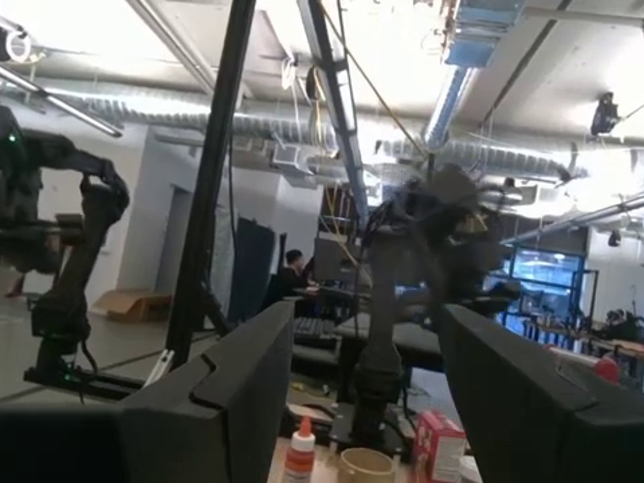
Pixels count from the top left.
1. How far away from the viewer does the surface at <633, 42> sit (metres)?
2.56 metres
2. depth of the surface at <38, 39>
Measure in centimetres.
380 centimetres
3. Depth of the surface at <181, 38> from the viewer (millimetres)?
3287 millimetres
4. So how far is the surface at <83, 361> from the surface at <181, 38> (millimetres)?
3055 millimetres
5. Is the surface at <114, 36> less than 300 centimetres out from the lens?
no
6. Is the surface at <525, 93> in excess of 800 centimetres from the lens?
no
